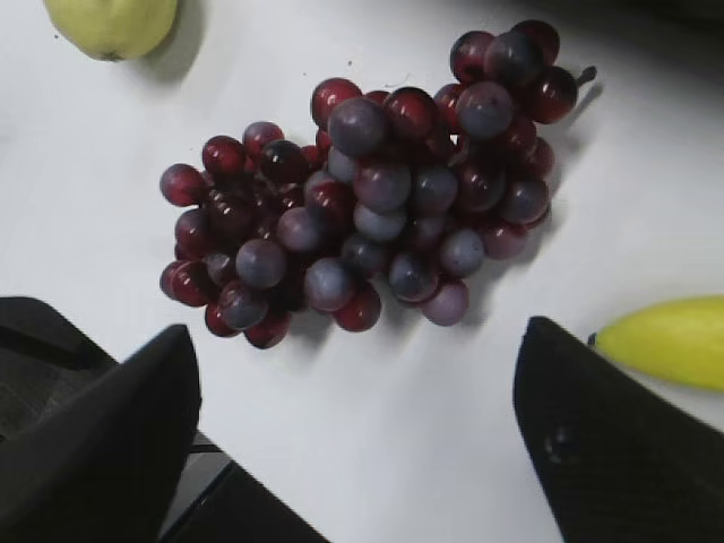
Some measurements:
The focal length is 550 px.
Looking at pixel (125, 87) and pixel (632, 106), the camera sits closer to pixel (632, 106).
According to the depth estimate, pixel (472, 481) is 224 millimetres from the camera.
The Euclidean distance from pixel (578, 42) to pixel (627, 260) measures 86 millimetres.
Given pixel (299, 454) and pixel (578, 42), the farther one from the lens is pixel (299, 454).
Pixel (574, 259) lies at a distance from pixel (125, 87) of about 244 millimetres.
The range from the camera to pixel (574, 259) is 213 millimetres.
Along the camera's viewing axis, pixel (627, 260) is 206 millimetres out.
